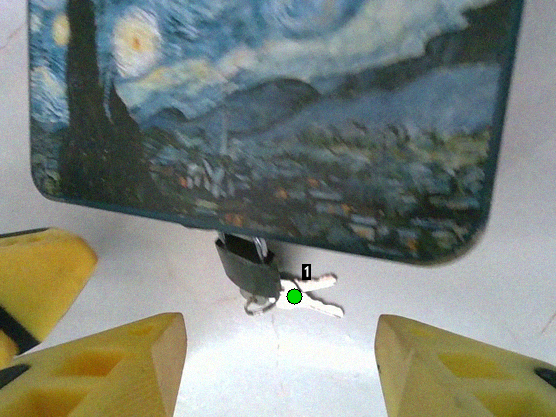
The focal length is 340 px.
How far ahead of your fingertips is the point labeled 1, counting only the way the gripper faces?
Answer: Roughly 7.4 cm ahead of the tips.
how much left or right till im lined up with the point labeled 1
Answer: 0.7 cm to the right to line up with the point labeled 1.
